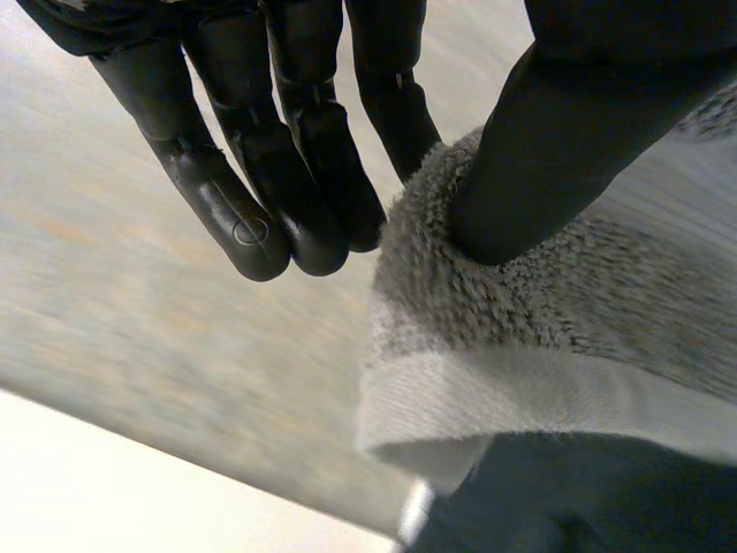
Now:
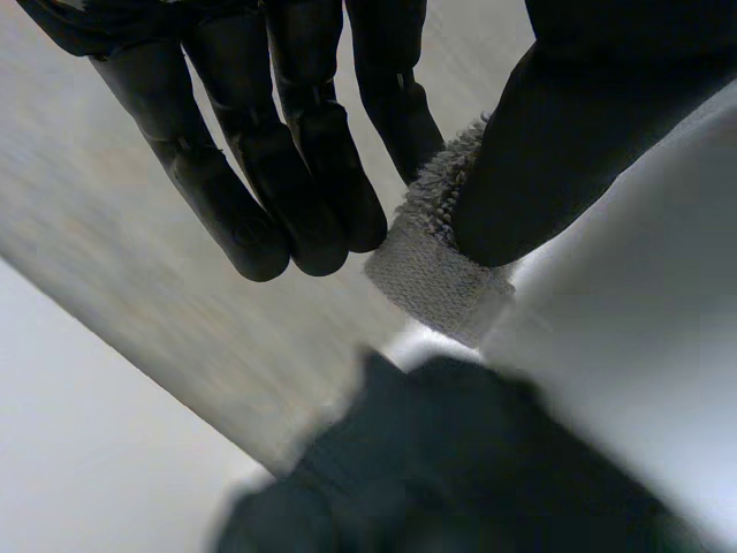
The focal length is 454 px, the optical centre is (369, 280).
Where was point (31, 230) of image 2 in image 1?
[131, 399]
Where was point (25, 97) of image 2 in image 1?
[98, 292]
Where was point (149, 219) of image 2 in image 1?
[224, 355]
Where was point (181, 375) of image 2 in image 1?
[291, 480]
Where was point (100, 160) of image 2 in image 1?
[170, 321]
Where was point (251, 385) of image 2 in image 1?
[354, 468]
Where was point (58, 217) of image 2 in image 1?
[149, 380]
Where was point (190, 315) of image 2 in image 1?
[283, 424]
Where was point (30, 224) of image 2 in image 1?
[129, 394]
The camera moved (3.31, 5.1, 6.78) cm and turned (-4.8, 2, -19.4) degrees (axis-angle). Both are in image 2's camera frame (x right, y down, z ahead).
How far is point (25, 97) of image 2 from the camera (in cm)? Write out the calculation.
Same point in image 1: (98, 292)
Lens distortion: small
Without the rotation = (98, 292) rotated by (4.8, -2, 19.4) degrees = (92, 158)
Disparity in x = 92 - 25 = 67 px
Pixels from centre = 92 - 369 = -277 px
Depth = (focal length * move right - pixels from centre * move ahead) / disparity = (454 * 3.31 - (-277) * 6.78) / 67 = (1502.74 - (-1878.06)) / 67 = 3380.8 / 67 = 50.5 cm
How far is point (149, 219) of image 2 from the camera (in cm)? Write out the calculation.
Same point in image 1: (224, 355)
Lens distortion: small
Without the rotation = (224, 355) rotated by (4.8, -2, 19.4) degrees = (197, 263)
Disparity in x = 197 - 149 = 48 px
Pixels from centre = 197 - 369 = -172 px
Depth = (focal length * move right - pixels from centre * move ahead) / disparity = (454 * 3.31 - (-172) * 6.78) / 48 = (1502.74 - (-1166.16)) / 48 = 2668.9 / 48 = 55.6 cm
